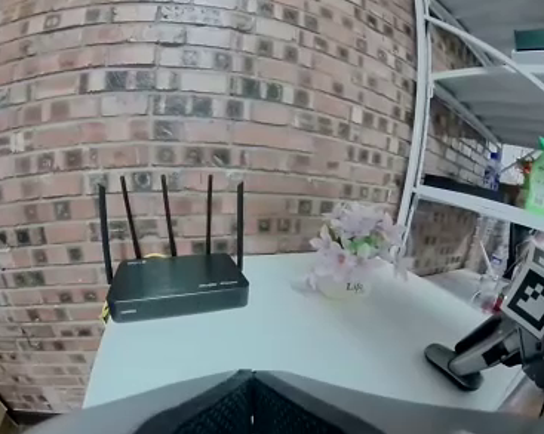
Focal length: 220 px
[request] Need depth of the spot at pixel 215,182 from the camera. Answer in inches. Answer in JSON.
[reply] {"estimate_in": 22.5}
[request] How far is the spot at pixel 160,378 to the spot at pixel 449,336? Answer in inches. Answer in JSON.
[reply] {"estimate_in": 20.1}
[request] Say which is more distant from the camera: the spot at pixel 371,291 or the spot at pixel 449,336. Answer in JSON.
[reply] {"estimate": "spot at pixel 371,291"}
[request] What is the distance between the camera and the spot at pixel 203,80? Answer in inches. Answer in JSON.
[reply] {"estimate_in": 20.1}
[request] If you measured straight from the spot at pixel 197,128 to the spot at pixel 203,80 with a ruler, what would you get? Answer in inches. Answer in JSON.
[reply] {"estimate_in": 4.7}
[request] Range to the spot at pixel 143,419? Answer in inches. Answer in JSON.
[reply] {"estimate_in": 1.8}
